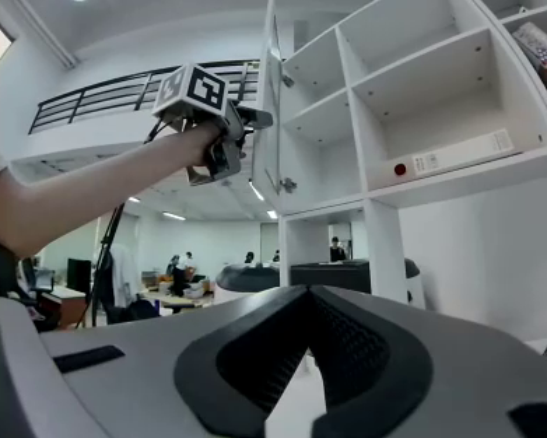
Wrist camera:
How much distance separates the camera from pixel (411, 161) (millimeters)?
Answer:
362 mm
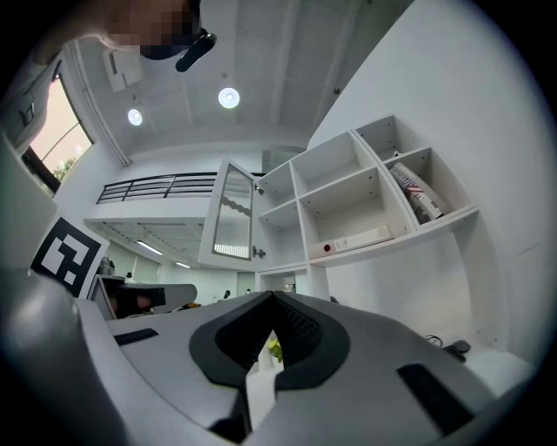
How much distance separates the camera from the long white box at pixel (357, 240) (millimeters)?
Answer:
420 mm
